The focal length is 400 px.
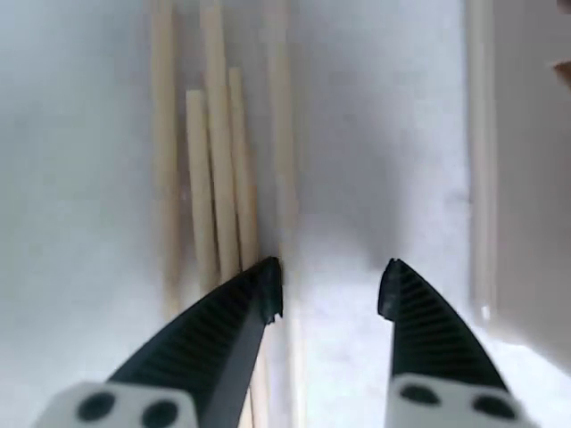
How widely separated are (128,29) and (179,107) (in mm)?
28

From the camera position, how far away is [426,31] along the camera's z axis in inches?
5.33

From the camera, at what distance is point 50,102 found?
0.13 m

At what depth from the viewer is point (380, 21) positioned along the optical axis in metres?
0.13

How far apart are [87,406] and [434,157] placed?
126 millimetres

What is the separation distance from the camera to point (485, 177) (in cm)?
14.7

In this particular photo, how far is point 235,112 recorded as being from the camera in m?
0.14

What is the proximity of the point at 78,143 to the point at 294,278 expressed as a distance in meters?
0.09

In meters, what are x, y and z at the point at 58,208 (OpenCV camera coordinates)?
(-0.080, -0.002, 0.138)

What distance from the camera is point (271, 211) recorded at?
0.14 m

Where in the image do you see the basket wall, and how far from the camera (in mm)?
(522, 178), 141 mm

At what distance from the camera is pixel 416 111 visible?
0.14 m

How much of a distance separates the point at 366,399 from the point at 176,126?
0.12 meters

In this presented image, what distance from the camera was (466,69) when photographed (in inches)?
5.54

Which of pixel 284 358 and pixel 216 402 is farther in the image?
pixel 284 358

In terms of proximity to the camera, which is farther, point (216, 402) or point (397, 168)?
point (397, 168)

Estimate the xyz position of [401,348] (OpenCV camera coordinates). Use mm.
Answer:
(24, 30, 91)
